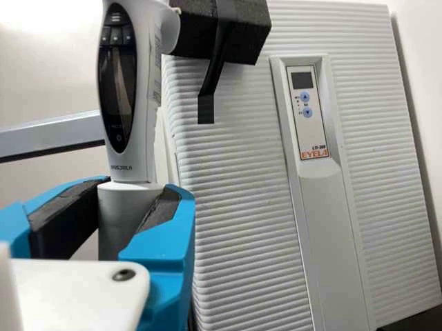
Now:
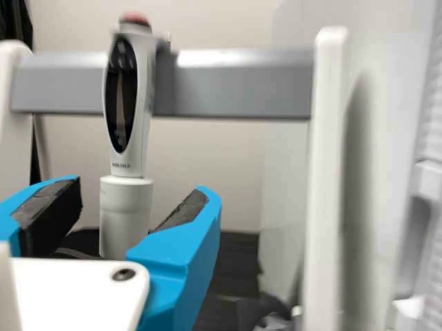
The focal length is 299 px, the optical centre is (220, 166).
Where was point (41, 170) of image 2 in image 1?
out of view
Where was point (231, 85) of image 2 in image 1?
[86, 126]
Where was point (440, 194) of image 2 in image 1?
[174, 149]
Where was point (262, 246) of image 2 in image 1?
hidden
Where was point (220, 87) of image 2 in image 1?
[80, 128]
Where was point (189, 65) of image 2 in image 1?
[62, 120]
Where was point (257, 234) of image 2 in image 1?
hidden
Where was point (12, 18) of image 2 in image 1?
out of view
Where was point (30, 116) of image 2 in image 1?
out of view
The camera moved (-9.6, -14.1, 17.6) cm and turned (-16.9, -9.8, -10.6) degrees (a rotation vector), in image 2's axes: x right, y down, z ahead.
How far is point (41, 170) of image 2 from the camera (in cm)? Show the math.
In image 1: out of view, so can't triangulate
Depth ≈ 102.3 cm
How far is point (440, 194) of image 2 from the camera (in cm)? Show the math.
In image 1: (174, 149)
Lens distortion: too large to triangulate
Depth ≈ 16.1 cm
